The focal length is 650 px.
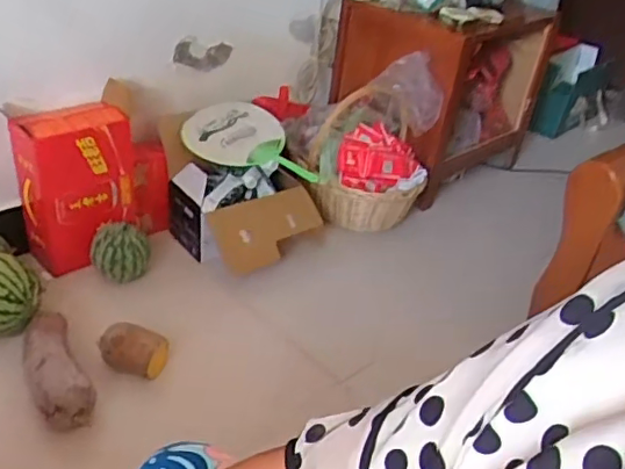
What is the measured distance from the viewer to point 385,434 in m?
0.378

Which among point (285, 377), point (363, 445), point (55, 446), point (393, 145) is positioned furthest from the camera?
point (393, 145)

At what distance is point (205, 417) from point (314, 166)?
2.621 ft

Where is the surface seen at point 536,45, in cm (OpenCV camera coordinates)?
(75.4, -63.7, 218.1)

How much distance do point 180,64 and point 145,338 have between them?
706mm

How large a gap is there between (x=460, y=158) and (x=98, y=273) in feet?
3.955

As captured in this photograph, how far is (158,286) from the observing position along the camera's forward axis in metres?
1.438

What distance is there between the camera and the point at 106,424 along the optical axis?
118.1 centimetres

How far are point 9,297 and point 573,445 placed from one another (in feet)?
3.824

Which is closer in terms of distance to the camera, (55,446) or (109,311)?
(55,446)

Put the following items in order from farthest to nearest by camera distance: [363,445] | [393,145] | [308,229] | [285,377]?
1. [393,145]
2. [308,229]
3. [285,377]
4. [363,445]

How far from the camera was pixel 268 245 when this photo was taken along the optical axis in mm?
1554

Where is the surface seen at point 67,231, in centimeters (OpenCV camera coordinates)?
(-54.1, -0.6, 143.1)

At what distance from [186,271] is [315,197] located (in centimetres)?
37.2

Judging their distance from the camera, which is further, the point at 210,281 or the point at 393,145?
the point at 393,145

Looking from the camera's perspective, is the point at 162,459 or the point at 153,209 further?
the point at 153,209

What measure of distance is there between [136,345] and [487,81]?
140.0cm

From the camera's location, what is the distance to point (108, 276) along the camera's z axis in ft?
4.604

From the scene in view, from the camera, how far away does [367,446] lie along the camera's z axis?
15.26 inches

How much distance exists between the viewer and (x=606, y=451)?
233 mm

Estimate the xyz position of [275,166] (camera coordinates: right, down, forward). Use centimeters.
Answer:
(-9.0, -16.7, 159.4)

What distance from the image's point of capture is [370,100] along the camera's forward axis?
177.5 cm

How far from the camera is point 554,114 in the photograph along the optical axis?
2.661 metres
